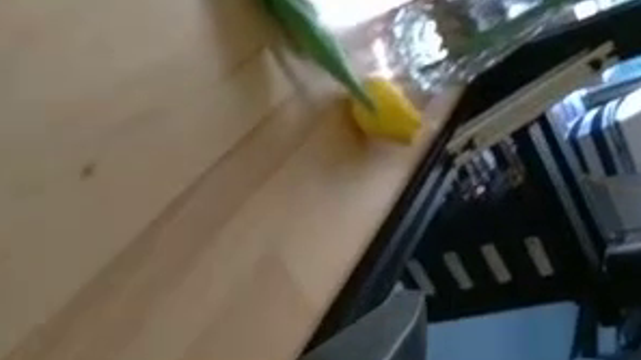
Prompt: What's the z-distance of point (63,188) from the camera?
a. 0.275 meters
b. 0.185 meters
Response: a. 0.275 meters

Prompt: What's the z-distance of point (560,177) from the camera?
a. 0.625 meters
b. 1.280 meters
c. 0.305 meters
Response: a. 0.625 meters

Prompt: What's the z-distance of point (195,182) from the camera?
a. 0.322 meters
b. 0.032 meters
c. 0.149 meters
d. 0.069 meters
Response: a. 0.322 meters

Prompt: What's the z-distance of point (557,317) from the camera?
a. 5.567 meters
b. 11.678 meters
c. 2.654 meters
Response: c. 2.654 meters

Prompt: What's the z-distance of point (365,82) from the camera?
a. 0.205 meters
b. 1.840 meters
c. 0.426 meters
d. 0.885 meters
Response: c. 0.426 meters

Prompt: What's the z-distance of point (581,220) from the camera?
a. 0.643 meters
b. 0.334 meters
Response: a. 0.643 meters

